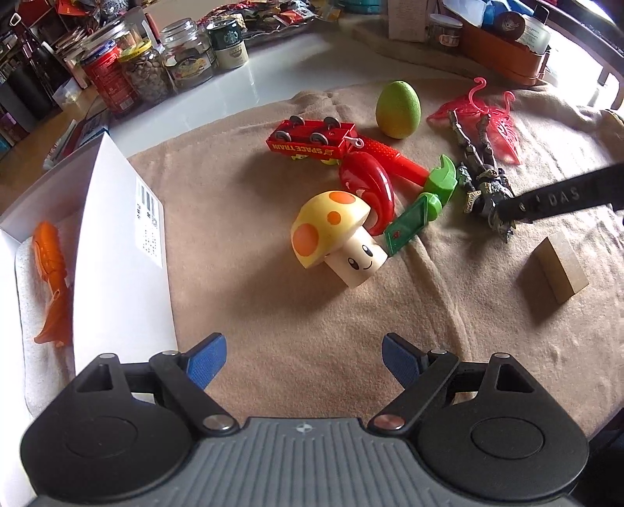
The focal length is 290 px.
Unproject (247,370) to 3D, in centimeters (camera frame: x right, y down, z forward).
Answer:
(-4.4, 7.8, 21.3)

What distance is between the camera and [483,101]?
29.6 centimetres

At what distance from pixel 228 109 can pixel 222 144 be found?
0.297 ft

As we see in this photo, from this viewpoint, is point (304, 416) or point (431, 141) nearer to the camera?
point (304, 416)

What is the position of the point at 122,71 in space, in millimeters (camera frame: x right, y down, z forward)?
(-314, -343, 336)

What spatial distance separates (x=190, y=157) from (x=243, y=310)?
0.702 ft

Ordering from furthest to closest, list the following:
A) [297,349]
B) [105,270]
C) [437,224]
[437,224]
[297,349]
[105,270]

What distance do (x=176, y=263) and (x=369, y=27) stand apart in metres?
0.517

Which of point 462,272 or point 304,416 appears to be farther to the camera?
point 462,272

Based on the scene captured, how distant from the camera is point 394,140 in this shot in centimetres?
29.0

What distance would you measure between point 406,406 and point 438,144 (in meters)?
0.307

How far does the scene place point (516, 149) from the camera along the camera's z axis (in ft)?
0.892

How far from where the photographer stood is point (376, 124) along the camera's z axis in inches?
11.87

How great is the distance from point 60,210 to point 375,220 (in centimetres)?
32.6

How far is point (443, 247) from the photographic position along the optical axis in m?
0.228

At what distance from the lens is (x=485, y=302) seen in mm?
208

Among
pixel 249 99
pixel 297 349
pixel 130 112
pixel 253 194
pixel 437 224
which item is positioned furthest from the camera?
pixel 130 112

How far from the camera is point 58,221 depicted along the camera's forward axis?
23.4 centimetres

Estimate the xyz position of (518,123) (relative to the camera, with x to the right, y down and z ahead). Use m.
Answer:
(0.303, -0.208, 0.289)

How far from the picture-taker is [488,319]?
0.203 meters

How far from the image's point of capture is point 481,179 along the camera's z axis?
24.1cm

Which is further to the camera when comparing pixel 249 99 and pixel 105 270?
pixel 249 99

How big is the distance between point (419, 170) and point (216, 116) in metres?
0.288
